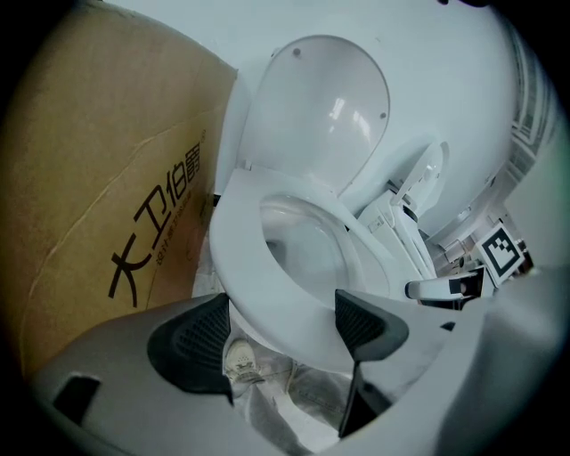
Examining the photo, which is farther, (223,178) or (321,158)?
(223,178)

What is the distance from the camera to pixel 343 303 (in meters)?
0.071

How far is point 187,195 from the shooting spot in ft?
0.914

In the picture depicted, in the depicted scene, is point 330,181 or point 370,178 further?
point 370,178

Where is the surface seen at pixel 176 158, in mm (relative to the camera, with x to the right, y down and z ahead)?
(-189, -121, 186)

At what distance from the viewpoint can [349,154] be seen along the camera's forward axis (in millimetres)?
342

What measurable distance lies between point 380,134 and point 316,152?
21.1 cm

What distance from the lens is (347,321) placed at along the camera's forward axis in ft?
0.213

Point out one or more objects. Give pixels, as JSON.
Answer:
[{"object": "cardboard box", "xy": [117, 177]}]

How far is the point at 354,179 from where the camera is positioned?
40.6 centimetres

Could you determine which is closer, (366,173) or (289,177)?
(289,177)

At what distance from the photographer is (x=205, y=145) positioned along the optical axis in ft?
1.020

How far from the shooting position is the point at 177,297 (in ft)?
0.927

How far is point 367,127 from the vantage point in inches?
11.23

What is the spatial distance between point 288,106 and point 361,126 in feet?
0.666

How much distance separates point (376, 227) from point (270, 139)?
743 mm

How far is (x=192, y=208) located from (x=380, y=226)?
0.887m

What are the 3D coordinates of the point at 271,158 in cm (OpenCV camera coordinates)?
(-3.3, -18.3, 33.1)
